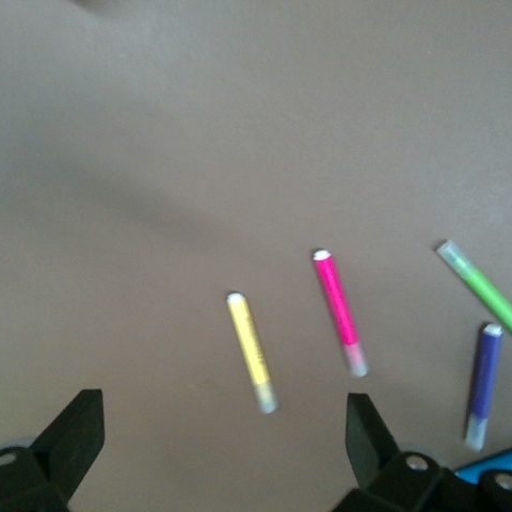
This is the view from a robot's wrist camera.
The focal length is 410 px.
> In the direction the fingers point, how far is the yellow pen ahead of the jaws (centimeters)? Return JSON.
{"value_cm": 24.8}
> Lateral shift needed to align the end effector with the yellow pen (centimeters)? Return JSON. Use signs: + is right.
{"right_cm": 1.0}
